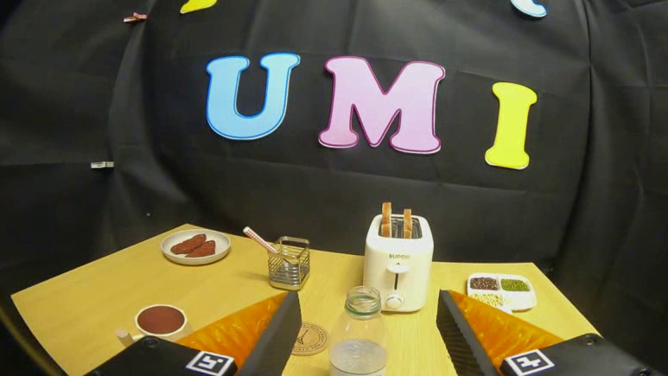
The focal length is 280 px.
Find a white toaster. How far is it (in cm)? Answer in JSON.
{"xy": [397, 257], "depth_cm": 45.4}
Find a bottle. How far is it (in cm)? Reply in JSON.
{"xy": [359, 336], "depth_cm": 20.9}
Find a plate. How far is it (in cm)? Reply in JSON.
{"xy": [182, 235], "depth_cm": 68.1}
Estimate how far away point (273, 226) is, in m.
0.824
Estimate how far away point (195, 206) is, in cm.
85.9
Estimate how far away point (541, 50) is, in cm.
73.4
